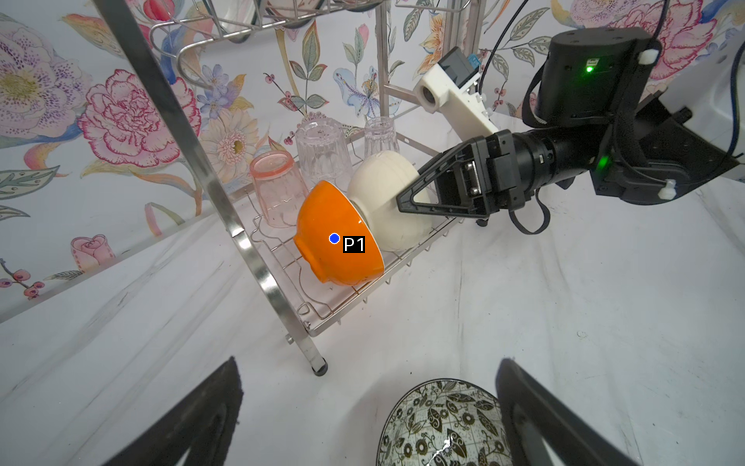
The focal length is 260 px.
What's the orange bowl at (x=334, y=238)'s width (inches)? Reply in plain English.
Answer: Something like 2.7 in.
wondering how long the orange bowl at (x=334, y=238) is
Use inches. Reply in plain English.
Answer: It comes to about 3.8 in.
